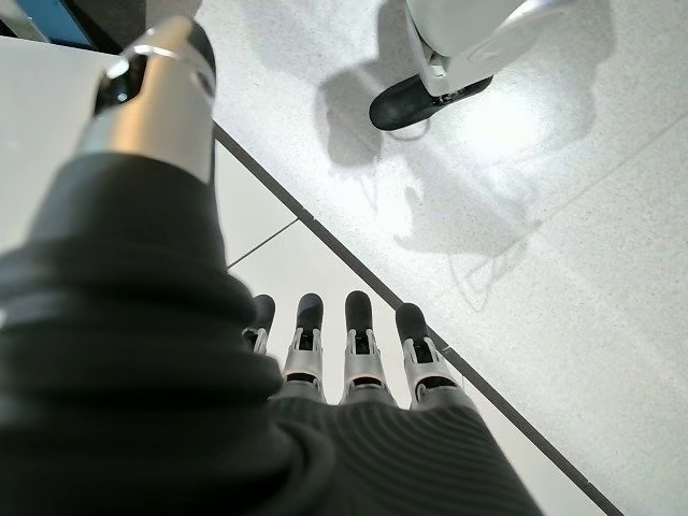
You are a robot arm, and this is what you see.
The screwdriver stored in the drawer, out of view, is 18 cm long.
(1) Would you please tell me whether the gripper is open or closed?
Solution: It is open.
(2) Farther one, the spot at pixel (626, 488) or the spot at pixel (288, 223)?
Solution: The spot at pixel (626, 488)
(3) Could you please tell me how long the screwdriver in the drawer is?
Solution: The screwdriver is 18 cm long.
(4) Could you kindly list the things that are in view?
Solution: In view are a robotic hand with black fingertips, a white part with a black tip, pale floor tiles with dark lines, shadows, and a bit of blue in the top left corner.
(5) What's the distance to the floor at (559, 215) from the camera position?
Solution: 21.9 inches
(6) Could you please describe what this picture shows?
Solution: A robotic hand with black-tipped, silver-jointed fingers and a ribbed dark covering is seen up close above a pale tiled floor, with a white object with a black tip near the top.
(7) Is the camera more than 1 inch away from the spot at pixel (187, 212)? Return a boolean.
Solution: True
